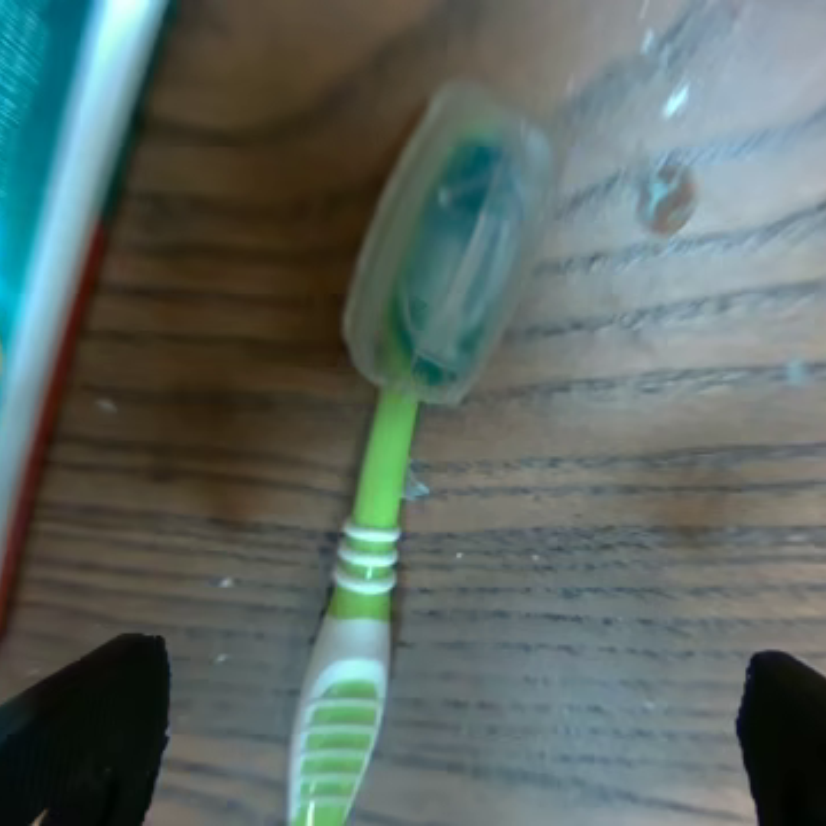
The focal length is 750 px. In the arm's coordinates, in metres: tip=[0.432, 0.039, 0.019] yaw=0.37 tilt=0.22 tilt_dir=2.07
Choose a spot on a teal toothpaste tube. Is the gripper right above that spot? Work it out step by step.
Teal toothpaste tube: at (17, 69)
Where the gripper would land: (449, 592)
Offset right in the picture ≈ -0.053 m
Offset up in the picture ≈ 0.074 m
Picture right, in the arm's axes = (cos(yaw), sin(yaw)) = (cos(0.37), sin(0.37)) = (0.932, 0.362)
Picture up, in the arm's axes = (-sin(yaw), cos(yaw)) = (-0.362, 0.932)
Move = offset right × picture right + offset up × picture up = -0.053 × (0.932, 0.362) + 0.074 × (-0.362, 0.932) = (-0.076, 0.050) m
New position = tip + move = (0.432, 0.039) + (-0.076, 0.050) = (0.356, 0.089) m
Distance to move = √((-0.076)² + 0.050²) = 0.091 m
Lined up (within 0.02 m)? 0.091 ≥ 0.02, so no
